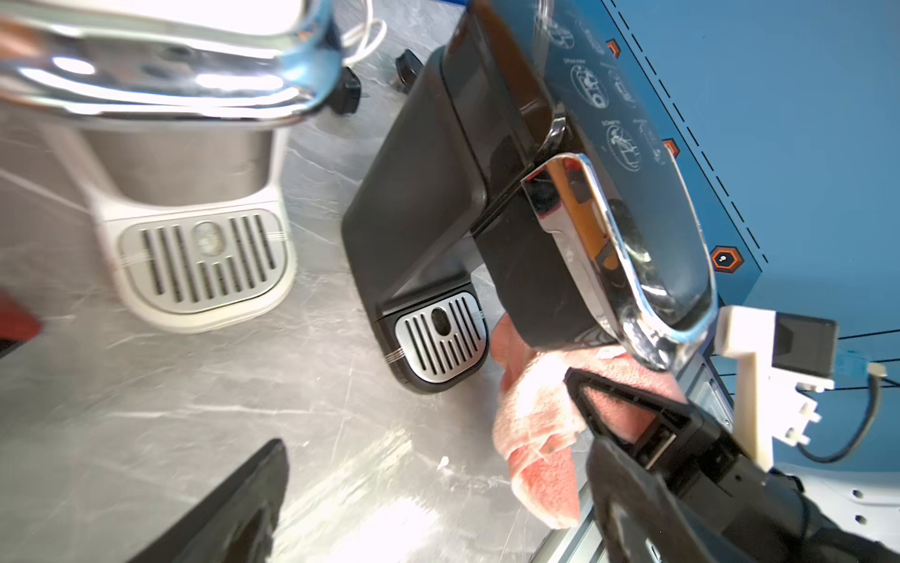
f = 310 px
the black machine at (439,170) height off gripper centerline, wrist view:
up by 5.6 cm
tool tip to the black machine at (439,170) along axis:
13.5 cm
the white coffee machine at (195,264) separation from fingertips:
23.7 cm
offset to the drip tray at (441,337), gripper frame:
right by 0.1 cm, down by 10.7 cm, forward by 19.7 cm
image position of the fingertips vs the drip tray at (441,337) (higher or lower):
lower
